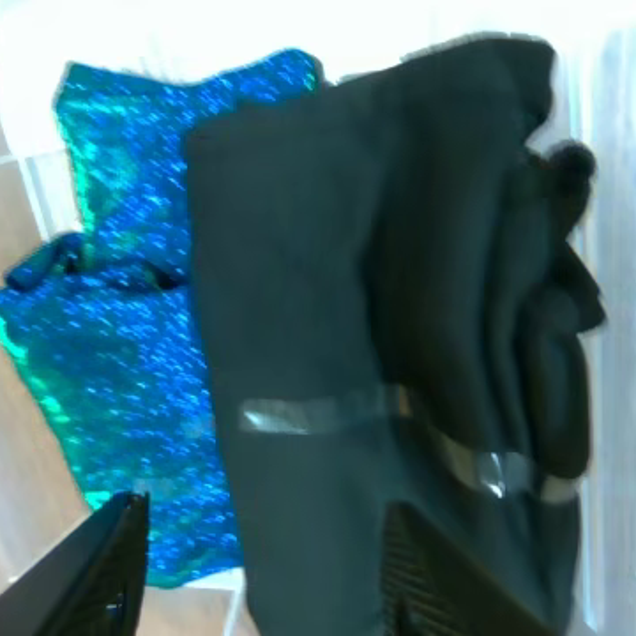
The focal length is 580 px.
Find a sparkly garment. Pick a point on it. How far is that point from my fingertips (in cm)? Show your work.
Where the fingertips would meet: at (255, 522), depth ≈ 9.5 cm
Sparkly garment: at (94, 333), depth ≈ 23.6 cm
Forward = object depth − fingertip depth = 23.6 − 9.5 = 14.1 cm
Right of the fingertips ≈ -6.8 cm
Down from the fingertips ≈ -2.8 cm
Straight-line distance = √(forward² + right² + down²) = √(14.1² + (-6.8)² + (-2.8)²) = 15.9 cm
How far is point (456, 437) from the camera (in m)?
0.183
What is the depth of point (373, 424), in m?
0.205
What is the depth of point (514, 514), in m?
0.184
